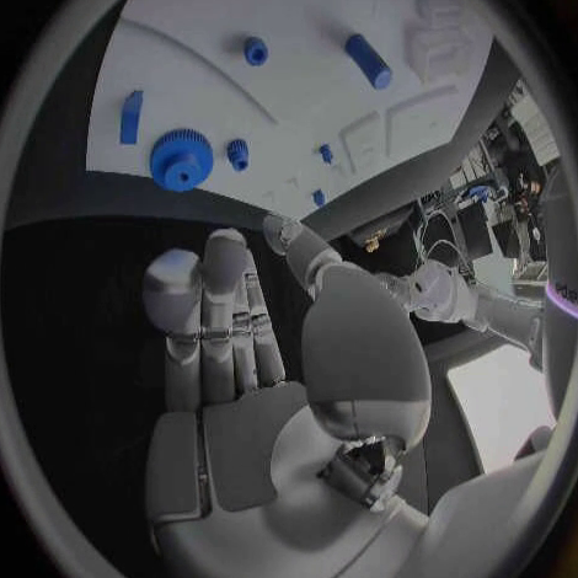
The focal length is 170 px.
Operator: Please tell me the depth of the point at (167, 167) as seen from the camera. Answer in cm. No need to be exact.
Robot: Estimated at 11 cm.
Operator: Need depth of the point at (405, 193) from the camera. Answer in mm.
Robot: About 437 mm from the camera.
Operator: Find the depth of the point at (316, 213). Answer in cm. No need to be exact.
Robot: About 40 cm from the camera.
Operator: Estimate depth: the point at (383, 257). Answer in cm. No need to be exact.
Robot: It's roughly 233 cm from the lens.
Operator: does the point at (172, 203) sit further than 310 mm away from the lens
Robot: no
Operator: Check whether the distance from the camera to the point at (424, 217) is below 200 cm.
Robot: yes
